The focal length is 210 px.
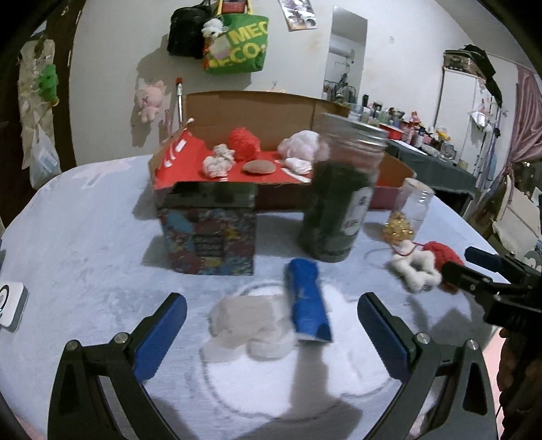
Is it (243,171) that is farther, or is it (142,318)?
(243,171)

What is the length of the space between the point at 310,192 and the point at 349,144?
0.188 feet

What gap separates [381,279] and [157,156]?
275 millimetres

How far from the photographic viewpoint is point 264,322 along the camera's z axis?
120 millimetres

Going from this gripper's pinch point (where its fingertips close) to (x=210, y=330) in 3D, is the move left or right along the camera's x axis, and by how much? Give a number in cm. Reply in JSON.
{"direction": "left", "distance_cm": 4.1}

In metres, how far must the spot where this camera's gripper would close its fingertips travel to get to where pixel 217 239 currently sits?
0.05

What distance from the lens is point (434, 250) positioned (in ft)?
0.61

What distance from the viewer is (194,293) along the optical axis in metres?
0.15

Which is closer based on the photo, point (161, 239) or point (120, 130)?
point (161, 239)

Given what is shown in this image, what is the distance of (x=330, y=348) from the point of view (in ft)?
0.40

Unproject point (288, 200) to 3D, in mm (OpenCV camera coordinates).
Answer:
(20, -40, 239)

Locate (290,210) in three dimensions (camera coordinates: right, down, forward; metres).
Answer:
(0.023, -0.030, 0.251)

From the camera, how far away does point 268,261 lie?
18.5cm

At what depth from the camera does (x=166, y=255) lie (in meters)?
0.17

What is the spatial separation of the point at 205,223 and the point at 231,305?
2.29 inches

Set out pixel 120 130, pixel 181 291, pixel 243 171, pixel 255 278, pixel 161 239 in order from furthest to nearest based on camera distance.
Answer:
1. pixel 120 130
2. pixel 243 171
3. pixel 161 239
4. pixel 255 278
5. pixel 181 291

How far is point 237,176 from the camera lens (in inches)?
12.34

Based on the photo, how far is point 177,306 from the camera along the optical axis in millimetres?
95

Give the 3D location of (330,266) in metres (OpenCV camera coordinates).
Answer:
(0.055, 0.029, 0.185)

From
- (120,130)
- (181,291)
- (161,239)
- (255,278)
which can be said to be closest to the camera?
(181,291)

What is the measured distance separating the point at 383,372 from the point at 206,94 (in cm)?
49.8

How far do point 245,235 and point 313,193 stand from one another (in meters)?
0.07

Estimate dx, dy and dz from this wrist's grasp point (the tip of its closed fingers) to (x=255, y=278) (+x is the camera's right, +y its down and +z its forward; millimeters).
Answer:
(-13, 1, 36)

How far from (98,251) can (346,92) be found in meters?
1.58

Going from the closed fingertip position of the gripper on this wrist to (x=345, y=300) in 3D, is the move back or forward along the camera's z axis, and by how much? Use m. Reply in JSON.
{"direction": "forward", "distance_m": 0.025}

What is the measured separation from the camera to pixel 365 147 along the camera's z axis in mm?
128

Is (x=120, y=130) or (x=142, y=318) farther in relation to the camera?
(x=120, y=130)
